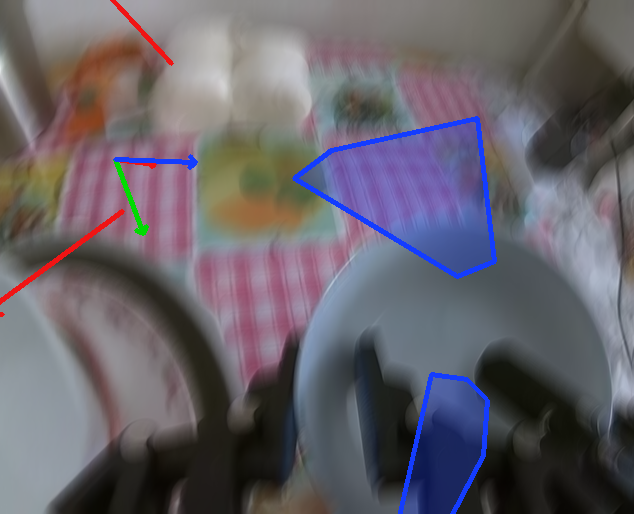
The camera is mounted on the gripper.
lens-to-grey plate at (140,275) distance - 19 cm
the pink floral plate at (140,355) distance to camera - 18 cm
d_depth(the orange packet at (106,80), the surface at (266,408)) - 18 cm
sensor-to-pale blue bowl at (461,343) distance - 13 cm
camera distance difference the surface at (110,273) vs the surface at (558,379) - 7 cm
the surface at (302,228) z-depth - 28 cm
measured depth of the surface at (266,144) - 32 cm
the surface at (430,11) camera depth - 42 cm
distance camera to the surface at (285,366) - 10 cm
